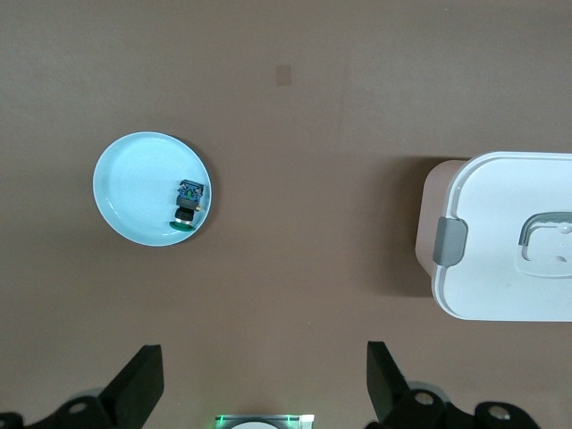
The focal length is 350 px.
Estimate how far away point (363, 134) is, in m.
0.558
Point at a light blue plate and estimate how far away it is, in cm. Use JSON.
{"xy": [139, 172], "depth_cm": 55.3}
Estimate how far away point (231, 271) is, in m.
0.607
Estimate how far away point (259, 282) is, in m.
0.617
